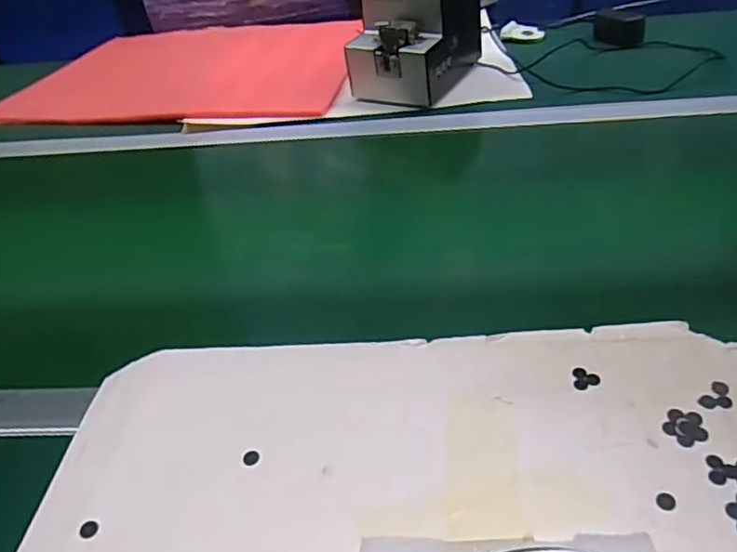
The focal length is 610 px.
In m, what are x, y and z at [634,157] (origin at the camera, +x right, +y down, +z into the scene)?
(0.485, -0.217, 1.073)

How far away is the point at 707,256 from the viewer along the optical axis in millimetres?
1015

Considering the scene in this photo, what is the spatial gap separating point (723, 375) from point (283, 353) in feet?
1.036

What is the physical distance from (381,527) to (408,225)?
0.959 meters

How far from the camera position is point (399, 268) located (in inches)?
51.44

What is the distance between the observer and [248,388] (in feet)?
1.477

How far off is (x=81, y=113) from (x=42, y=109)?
5.9 cm

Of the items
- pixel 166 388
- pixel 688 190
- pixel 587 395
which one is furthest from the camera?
pixel 688 190

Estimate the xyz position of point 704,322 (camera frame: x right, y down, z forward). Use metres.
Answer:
(0.586, 0.082, 1.031)

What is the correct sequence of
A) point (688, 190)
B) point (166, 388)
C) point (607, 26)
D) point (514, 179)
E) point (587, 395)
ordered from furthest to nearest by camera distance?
point (514, 179), point (688, 190), point (607, 26), point (166, 388), point (587, 395)

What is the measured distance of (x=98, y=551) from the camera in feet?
1.241

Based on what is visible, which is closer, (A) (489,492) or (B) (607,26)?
(A) (489,492)

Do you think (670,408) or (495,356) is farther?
(495,356)

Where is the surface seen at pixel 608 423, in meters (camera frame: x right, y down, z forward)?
(0.158, 0.097, 0.395)

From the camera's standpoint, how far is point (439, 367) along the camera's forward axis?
0.446 meters

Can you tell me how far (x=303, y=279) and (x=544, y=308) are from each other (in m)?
0.508

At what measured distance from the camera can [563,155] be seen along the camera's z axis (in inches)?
45.39

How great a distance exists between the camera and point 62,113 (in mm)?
946

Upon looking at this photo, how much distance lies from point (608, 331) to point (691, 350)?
0.058 meters

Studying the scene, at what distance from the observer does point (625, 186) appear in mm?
1101

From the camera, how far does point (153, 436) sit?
0.436 meters

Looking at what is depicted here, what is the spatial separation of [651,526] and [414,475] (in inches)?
5.47

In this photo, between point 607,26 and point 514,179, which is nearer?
point 607,26
